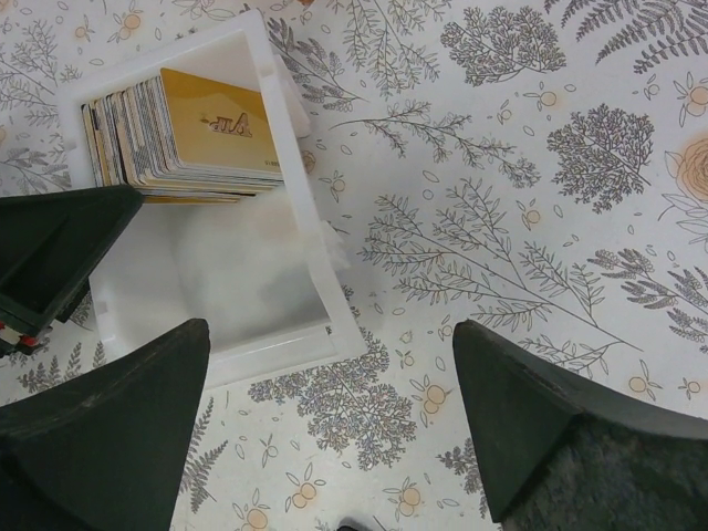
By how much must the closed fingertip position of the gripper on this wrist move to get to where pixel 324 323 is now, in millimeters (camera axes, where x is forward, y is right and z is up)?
(98, -8, -10)

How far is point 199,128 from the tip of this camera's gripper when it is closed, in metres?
0.152

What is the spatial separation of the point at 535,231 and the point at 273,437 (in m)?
0.198

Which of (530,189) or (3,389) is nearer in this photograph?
(530,189)

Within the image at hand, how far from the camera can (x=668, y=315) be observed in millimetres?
266

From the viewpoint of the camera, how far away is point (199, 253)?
12.14 inches

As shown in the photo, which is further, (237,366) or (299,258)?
(299,258)

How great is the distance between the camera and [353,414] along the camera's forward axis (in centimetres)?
28.4

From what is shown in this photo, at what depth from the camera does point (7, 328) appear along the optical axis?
0.683 feet

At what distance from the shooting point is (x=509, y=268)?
0.920 feet

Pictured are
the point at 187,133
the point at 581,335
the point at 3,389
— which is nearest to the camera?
the point at 187,133

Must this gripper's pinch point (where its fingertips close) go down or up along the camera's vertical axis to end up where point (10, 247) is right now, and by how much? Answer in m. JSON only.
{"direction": "up", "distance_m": 0.028}

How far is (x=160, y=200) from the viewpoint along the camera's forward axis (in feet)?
0.869

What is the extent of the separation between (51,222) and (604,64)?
0.313 m

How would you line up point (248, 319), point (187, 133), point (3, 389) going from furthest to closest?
1. point (3, 389)
2. point (248, 319)
3. point (187, 133)

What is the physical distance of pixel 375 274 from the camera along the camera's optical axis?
29.1 cm

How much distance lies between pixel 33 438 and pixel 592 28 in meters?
0.336

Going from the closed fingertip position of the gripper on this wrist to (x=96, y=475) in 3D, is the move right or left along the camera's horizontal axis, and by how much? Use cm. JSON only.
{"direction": "left", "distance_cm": 3.6}

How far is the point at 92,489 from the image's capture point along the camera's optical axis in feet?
0.251

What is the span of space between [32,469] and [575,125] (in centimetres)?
30.2

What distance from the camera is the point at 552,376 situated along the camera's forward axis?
0.098 m

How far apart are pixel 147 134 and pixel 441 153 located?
0.551 feet

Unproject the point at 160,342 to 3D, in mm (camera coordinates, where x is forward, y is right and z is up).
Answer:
(117, -48, -19)

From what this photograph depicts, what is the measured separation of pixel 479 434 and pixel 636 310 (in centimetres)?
19.0

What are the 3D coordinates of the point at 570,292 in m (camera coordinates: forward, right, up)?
(0.274, 0.122, -0.015)

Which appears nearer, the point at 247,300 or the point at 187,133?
the point at 187,133

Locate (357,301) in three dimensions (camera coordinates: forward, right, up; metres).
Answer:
(0.291, 0.002, -0.022)
